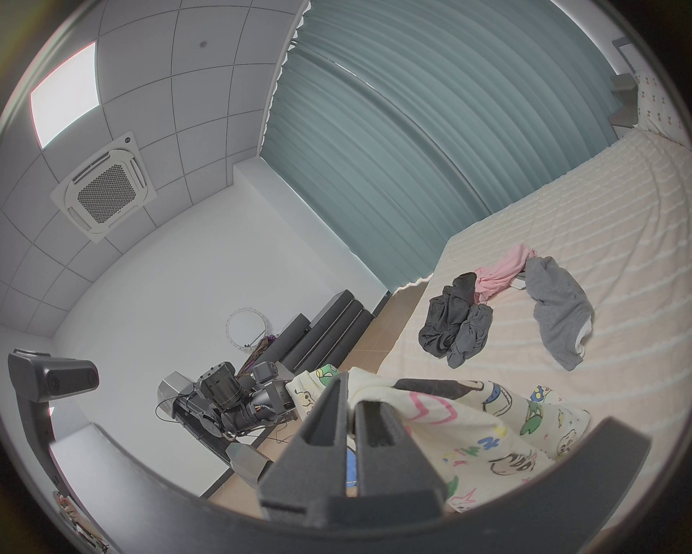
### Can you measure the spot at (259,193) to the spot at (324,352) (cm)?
218.8 cm

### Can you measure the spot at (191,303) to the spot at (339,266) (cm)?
191.7 cm

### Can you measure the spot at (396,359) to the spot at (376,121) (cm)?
178.5 cm

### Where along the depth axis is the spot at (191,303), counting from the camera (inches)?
71.0 in

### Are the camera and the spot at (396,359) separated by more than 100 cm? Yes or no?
no

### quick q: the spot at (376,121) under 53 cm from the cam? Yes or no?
no

